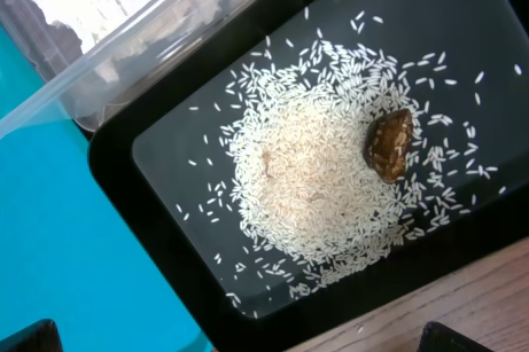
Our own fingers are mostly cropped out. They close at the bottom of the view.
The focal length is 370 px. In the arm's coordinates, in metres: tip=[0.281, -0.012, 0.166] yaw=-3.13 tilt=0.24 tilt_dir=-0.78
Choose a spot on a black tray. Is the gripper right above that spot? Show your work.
Black tray: pixel (249, 338)
Where the gripper would land: (281, 194)
Offset right in the image ≈ -0.018 m
Offset up in the image ≈ -0.108 m
Image right, in the arm's axes = (cos(yaw), sin(yaw)) = (cos(-3.13), sin(-3.13)) = (-1.000, -0.012)
Image up, in the arm's axes = (-sin(yaw), cos(yaw)) = (0.012, -1.000)
Move = offset right * image right + offset up * image up = -0.018 * (-1.000, -0.012) + (-0.108) * (0.012, -1.000) = (0.017, 0.108) m
Target = tip + move = (0.281, -0.012) + (0.017, 0.108) = (0.298, 0.096) m
Distance to move = sqrt(0.017^2 + 0.108^2) = 0.109 m
Lined up (within 0.02 m)? 0.109 >= 0.02, so no
